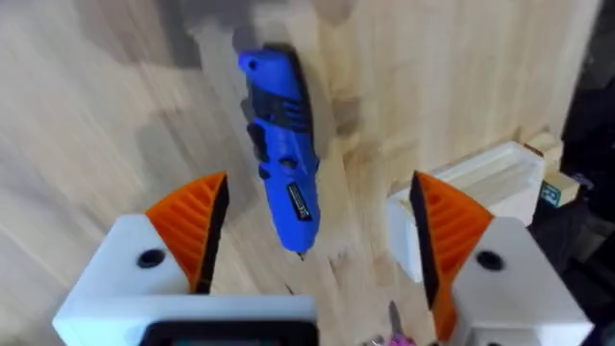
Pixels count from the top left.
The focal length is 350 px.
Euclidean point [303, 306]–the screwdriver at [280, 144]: 190 mm
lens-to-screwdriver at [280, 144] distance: 279 mm
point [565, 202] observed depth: 470 mm
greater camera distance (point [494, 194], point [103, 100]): Point [494, 194]
